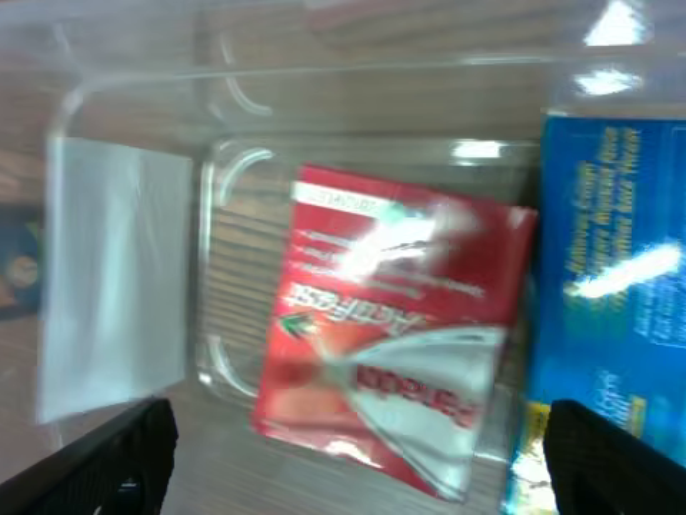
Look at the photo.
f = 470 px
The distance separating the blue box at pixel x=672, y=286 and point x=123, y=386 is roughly 221 mm.
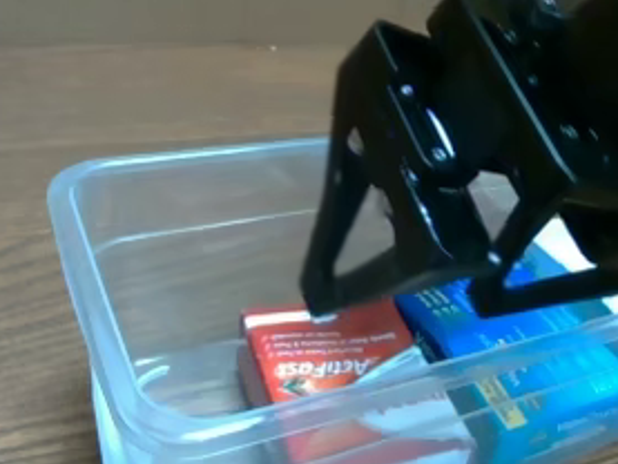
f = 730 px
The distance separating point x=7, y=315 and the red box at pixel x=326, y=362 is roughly 153 mm.
